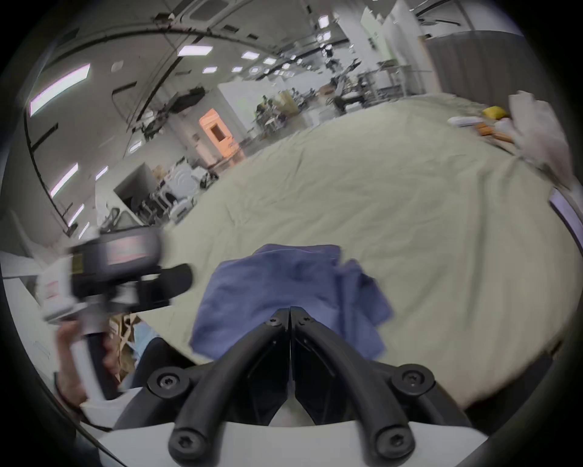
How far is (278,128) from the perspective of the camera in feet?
16.996

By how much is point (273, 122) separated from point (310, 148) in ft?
18.413

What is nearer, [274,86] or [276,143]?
[276,143]

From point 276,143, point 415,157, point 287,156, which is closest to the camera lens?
point 415,157

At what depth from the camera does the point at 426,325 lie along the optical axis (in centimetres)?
11.6

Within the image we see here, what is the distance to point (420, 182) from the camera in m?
0.236

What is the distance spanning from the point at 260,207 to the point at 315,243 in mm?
226

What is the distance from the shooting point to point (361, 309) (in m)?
0.159

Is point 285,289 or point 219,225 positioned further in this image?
point 219,225

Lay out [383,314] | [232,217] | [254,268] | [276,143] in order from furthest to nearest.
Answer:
[276,143]
[232,217]
[254,268]
[383,314]

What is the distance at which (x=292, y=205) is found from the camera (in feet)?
1.224

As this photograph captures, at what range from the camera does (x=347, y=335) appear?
13.4 cm

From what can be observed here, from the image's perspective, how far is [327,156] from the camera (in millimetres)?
473

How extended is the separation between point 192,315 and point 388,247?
1.180 ft

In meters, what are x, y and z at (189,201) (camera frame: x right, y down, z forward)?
(-0.615, -0.195, 0.919)

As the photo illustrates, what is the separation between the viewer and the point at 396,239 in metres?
0.198

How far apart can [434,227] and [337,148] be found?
0.406m

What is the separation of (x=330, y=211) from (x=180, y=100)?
7.803 metres

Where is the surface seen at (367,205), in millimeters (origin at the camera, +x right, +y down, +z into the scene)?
(126, -47, 265)

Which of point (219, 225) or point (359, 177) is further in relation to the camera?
point (219, 225)

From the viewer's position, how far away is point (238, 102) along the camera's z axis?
214.66 inches

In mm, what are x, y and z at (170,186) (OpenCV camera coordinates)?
(-1899, -733, 2233)

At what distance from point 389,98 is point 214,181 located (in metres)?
3.951
